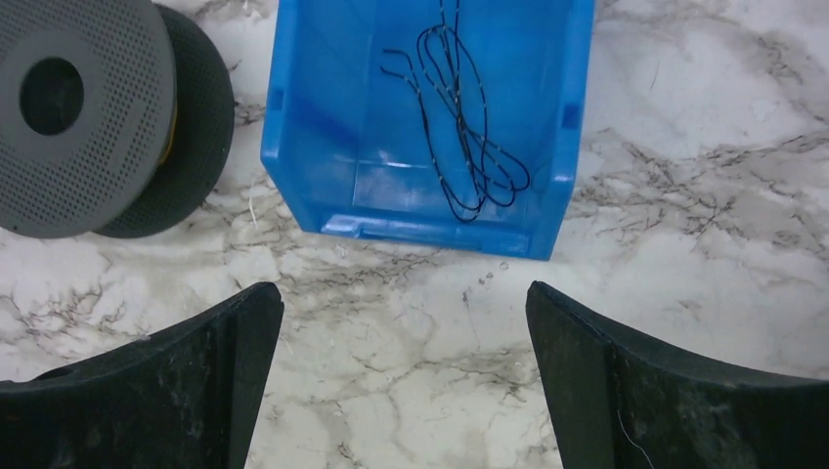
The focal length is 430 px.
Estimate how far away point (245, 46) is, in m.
0.34
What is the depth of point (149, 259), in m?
0.35
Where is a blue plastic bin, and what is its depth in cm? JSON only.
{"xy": [332, 147], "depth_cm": 26.7}
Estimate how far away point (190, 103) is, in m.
0.34
